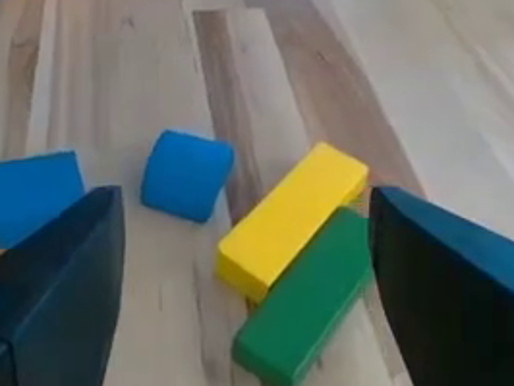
Sliding a ruler held flat across the picture from its top edge downward, which of the green bar near (288, 327) or the blue cube near (190, 163) does the ruler reach first? -> the blue cube
Were this image turned on its side counterclockwise, would the yellow bar near (323, 182) be shown below or above the blue cube near (190, 163)? -> above
Suppose someone exchanges the positions of the blue cube near (190, 163) and the green bar near (288, 327); where would the green bar near (288, 327) sit relative to the blue cube near (190, 163) in the photo, right or left? -> left
